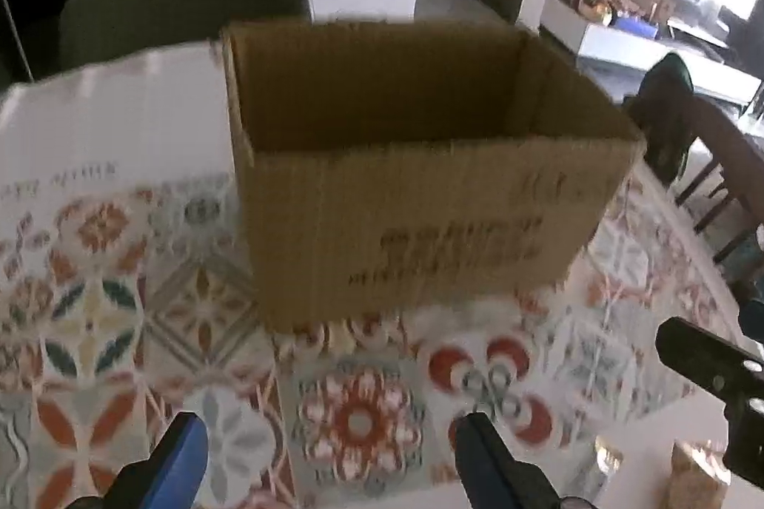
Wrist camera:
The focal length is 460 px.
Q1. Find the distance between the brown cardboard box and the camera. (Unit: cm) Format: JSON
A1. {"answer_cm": 19}

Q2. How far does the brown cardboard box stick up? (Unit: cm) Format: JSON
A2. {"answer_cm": 15}

